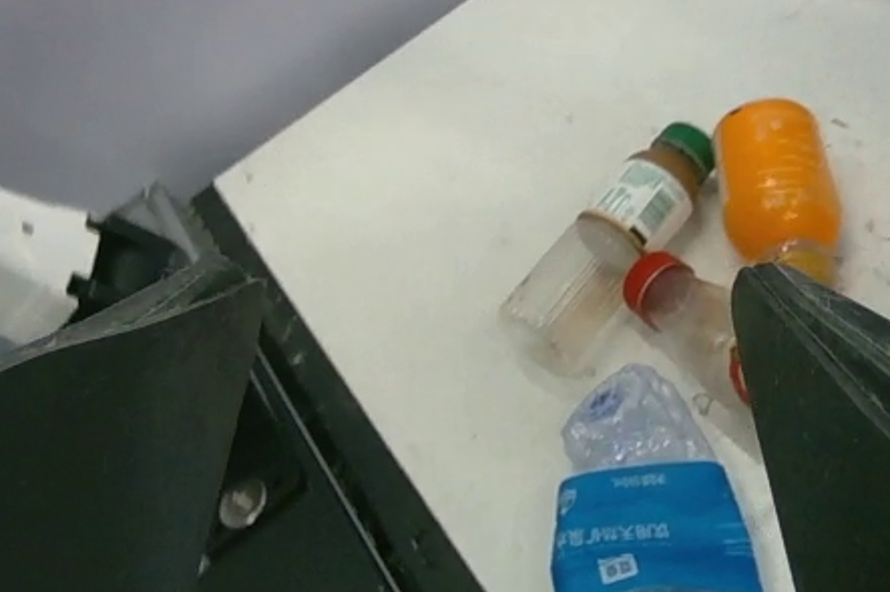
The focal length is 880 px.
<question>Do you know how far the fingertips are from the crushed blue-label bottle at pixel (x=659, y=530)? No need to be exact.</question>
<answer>29 cm.</answer>
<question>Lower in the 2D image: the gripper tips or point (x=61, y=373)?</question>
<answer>Point (x=61, y=373).</answer>
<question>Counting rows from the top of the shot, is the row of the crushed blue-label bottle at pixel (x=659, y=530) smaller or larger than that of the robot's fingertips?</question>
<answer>Larger.</answer>
